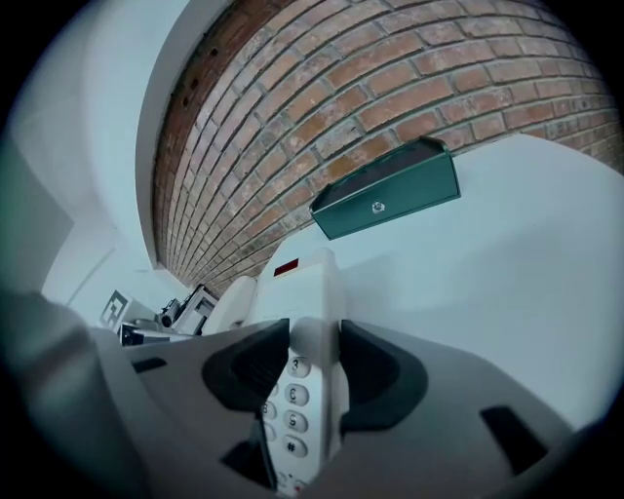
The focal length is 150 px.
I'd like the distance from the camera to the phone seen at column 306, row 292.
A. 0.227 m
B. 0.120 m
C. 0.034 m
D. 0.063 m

B

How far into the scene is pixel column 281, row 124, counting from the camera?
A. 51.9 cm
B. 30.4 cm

B

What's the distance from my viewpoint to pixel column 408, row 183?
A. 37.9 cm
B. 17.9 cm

B

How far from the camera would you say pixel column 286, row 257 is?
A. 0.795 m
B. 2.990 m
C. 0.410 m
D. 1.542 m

C

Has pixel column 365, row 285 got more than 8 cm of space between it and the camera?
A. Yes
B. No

A

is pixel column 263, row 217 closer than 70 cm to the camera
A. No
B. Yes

B

